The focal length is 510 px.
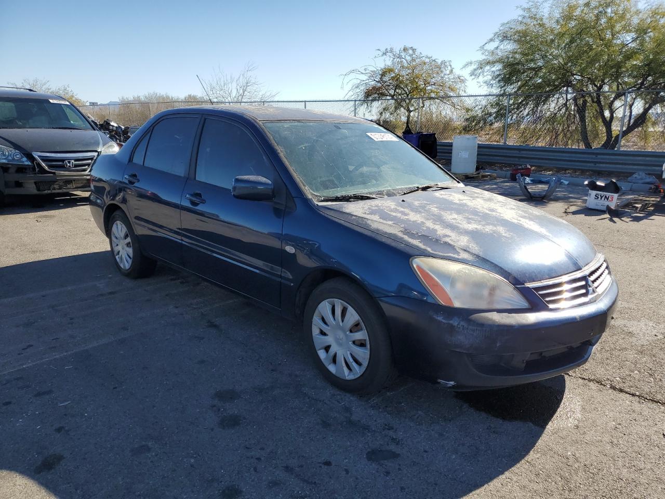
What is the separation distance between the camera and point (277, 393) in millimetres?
3154

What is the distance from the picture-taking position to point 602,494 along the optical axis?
91.3 inches

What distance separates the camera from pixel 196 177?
13.6ft

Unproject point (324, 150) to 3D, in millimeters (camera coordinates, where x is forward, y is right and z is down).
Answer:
(3848, -60, -737)

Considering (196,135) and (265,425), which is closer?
(265,425)

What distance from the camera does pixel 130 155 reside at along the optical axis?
4.96 metres

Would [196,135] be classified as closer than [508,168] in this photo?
Yes

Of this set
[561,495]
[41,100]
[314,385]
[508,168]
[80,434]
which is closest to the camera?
[561,495]

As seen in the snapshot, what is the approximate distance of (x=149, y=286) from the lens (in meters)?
5.02

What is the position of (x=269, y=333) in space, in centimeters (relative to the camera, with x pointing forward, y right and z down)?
(401, -49, 65)

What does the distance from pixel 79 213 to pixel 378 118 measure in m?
12.2

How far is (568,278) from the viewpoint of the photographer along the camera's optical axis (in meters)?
2.86

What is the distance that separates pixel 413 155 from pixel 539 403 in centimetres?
230

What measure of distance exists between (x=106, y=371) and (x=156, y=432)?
87 centimetres

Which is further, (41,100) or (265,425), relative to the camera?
(41,100)

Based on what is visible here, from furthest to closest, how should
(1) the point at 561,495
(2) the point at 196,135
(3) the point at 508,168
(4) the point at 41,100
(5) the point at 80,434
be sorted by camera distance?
1. (3) the point at 508,168
2. (4) the point at 41,100
3. (2) the point at 196,135
4. (5) the point at 80,434
5. (1) the point at 561,495

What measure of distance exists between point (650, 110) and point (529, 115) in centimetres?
321

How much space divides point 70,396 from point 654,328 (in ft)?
13.7

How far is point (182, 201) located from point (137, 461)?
2.21m

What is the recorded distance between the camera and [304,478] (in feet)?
7.96

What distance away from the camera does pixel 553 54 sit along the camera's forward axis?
15648 millimetres

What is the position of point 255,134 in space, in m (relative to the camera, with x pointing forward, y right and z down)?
(3.76, -0.56, -0.84)

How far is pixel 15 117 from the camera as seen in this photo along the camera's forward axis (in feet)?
30.3
